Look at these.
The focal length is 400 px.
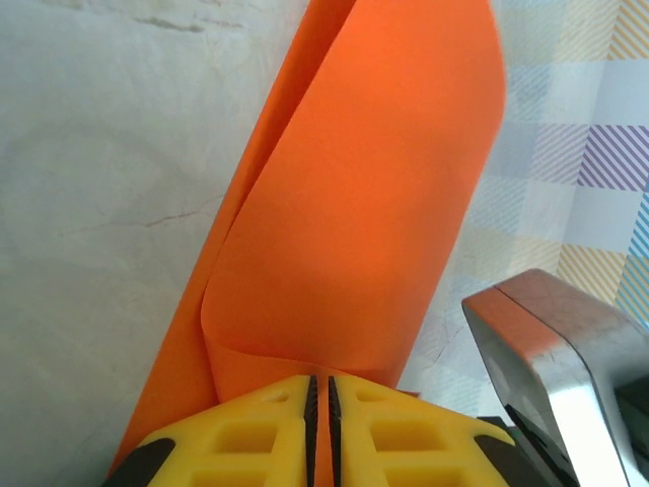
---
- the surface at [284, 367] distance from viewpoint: 86 mm
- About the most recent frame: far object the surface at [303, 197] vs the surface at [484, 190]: the surface at [484, 190]
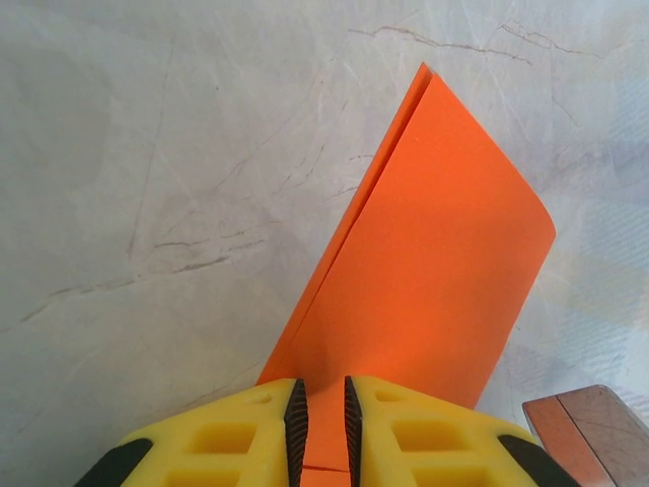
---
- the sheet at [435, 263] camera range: 115 mm
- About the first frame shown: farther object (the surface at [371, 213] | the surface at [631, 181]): the surface at [631, 181]
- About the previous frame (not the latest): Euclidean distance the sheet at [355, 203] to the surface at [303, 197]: 15 mm
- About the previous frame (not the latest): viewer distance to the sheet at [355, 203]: 91 mm
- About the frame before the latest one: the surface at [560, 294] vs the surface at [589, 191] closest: the surface at [560, 294]
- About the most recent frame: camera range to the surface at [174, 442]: 61 mm
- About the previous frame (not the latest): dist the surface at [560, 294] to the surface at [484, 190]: 107 mm
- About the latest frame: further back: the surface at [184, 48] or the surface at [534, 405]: the surface at [534, 405]
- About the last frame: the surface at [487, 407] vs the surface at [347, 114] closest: the surface at [347, 114]
